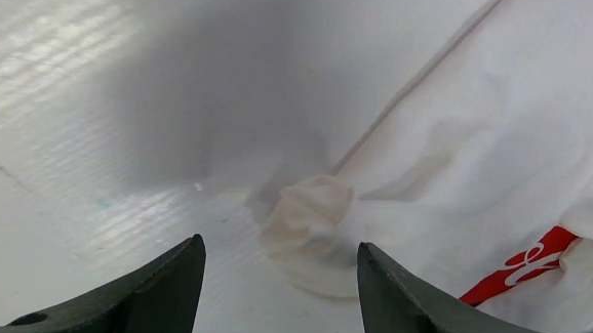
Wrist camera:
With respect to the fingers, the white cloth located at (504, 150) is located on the right.
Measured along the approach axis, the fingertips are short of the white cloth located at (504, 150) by 7.9 cm.
